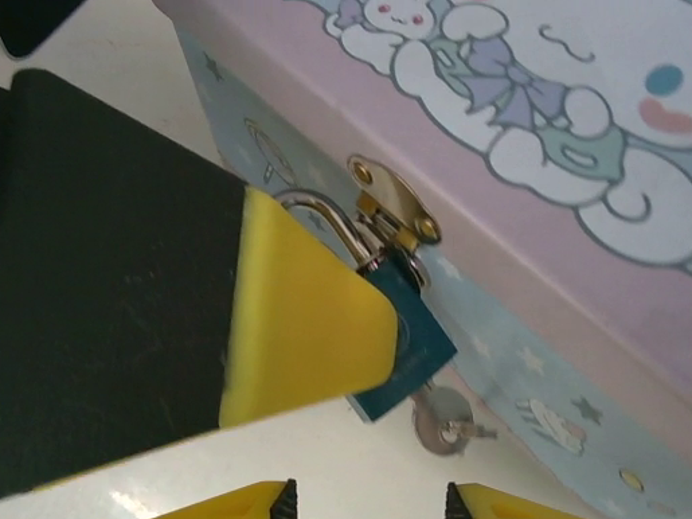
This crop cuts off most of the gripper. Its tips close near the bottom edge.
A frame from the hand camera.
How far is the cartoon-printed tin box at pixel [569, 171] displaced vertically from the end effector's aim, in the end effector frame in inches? Move 2.2 in up.
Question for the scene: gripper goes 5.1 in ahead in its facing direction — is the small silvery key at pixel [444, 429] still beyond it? No.
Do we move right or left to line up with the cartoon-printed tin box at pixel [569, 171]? That's right.
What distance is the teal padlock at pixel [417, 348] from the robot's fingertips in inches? Looks like 1.3 in.
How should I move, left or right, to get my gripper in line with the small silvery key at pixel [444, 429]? My answer: right.
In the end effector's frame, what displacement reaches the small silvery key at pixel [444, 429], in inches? Move the gripper 1.0 in right, 1.6 in down and 2.9 in forward.
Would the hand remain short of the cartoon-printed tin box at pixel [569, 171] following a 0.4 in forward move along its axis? Yes.
